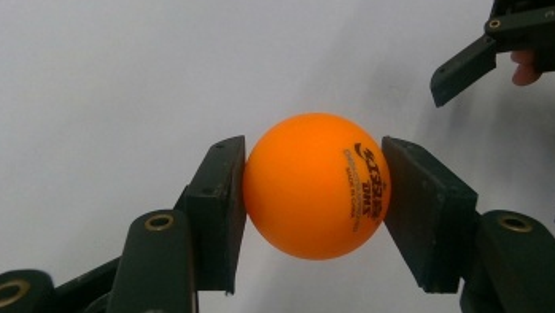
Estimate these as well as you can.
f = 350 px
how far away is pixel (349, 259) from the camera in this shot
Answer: 17.9 centimetres
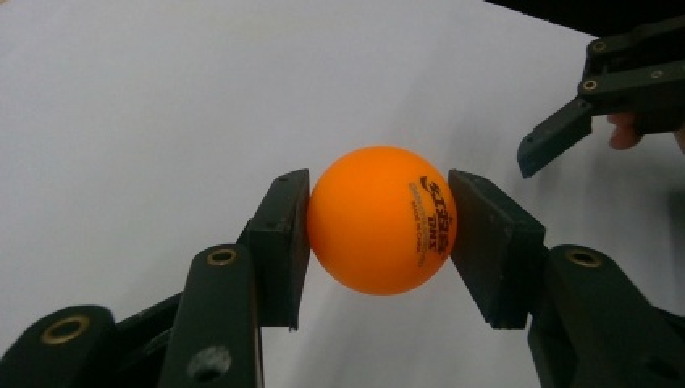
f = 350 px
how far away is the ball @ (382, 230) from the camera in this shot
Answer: 7.8 centimetres
